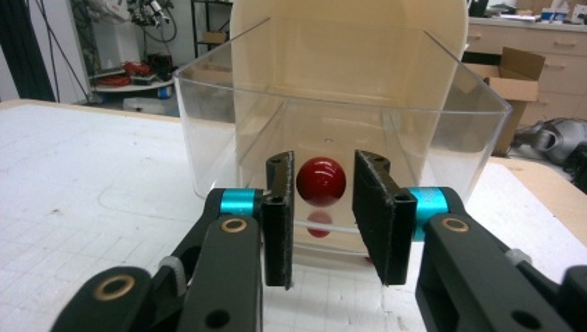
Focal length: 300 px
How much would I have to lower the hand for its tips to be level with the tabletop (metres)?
About 0.121 m.
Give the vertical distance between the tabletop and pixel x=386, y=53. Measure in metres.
About 0.146 m.
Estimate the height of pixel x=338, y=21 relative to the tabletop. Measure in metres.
About 0.170 m.
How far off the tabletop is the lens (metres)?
About 0.179 m.
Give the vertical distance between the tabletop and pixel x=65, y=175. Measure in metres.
About 0.000 m.
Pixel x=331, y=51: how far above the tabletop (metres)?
About 0.144 m.
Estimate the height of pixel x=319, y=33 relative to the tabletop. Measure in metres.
About 0.159 m.
